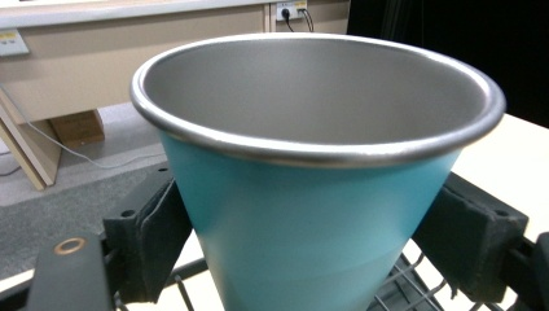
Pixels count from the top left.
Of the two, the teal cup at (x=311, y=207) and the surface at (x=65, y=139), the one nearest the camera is the teal cup at (x=311, y=207).
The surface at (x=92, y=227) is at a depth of 1.108 metres.
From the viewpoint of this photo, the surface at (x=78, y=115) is 1.546 metres away.
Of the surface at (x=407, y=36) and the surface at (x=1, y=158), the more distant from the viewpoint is the surface at (x=1, y=158).
